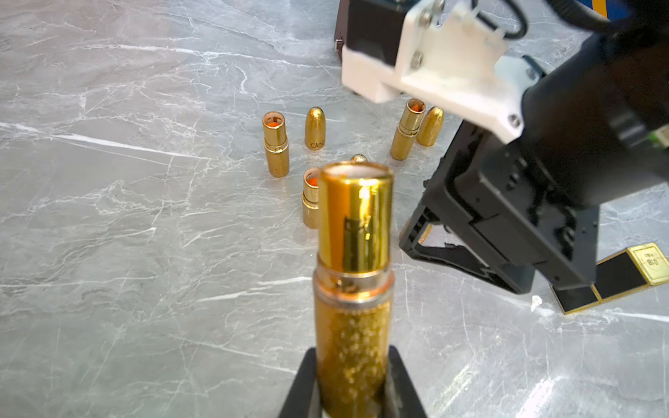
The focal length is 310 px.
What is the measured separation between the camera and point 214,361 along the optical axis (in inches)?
8.33

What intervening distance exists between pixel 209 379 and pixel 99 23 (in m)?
0.376

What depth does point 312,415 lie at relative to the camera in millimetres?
72

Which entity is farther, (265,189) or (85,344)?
(265,189)

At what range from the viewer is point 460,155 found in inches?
5.77

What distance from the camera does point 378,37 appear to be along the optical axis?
133 mm

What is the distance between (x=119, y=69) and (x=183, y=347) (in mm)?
271

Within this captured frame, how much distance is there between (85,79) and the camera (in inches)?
12.30

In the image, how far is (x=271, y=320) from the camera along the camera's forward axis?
8.83 inches

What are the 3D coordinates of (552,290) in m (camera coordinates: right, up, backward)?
(0.176, -0.061, -0.246)

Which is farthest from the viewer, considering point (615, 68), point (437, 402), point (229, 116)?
point (229, 116)

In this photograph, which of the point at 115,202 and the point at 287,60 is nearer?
the point at 115,202

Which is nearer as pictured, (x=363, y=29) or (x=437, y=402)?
(x=363, y=29)

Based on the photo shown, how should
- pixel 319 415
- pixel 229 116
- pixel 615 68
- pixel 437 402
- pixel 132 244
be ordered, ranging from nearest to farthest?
pixel 319 415 → pixel 615 68 → pixel 437 402 → pixel 132 244 → pixel 229 116

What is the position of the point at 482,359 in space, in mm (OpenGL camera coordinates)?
(104, -98, -220)

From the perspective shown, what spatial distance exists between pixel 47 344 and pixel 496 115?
28.5 centimetres

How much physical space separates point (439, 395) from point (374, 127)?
21.9 cm

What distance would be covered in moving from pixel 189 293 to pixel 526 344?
0.244m

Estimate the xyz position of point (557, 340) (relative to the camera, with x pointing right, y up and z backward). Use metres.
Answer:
(0.167, -0.091, -0.229)

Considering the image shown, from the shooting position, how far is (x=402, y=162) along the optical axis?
0.292 meters

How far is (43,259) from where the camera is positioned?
9.18 inches

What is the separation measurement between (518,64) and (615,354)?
22.1cm

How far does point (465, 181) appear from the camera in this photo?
0.126m
